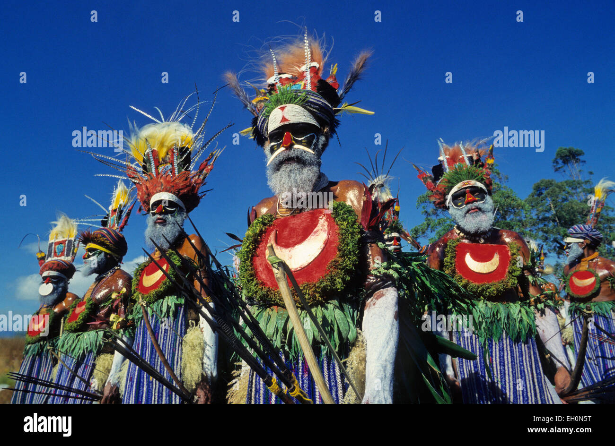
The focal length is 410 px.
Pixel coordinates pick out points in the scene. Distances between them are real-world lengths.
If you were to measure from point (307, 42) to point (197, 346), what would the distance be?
2630 millimetres

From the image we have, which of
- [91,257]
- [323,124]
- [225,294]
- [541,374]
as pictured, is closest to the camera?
[225,294]

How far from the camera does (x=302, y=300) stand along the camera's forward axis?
87.9 inches

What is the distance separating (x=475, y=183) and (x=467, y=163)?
0.47 metres

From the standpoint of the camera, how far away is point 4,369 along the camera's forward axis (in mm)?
6750

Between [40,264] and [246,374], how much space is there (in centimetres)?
555

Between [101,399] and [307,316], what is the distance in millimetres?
2257

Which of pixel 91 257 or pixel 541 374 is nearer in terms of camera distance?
pixel 541 374

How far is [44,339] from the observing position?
18.8 ft

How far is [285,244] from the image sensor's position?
108 inches

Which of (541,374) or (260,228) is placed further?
(541,374)

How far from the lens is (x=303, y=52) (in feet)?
11.5

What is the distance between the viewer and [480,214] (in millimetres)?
4535

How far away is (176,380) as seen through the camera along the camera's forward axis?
109 inches

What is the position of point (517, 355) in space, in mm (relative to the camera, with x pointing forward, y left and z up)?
(4145, -2118, -1335)

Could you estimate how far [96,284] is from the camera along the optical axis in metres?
5.48

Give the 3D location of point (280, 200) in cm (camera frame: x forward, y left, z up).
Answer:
(302, 20, 17)

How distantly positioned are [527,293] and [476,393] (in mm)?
1185

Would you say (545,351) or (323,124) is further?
(545,351)

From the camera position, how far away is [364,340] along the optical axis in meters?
2.49

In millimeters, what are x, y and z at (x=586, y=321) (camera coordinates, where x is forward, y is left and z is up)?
(2854, -1939, -682)

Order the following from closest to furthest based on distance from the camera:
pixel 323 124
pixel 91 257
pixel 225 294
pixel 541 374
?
pixel 225 294 → pixel 323 124 → pixel 541 374 → pixel 91 257

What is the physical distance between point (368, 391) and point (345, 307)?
0.51m
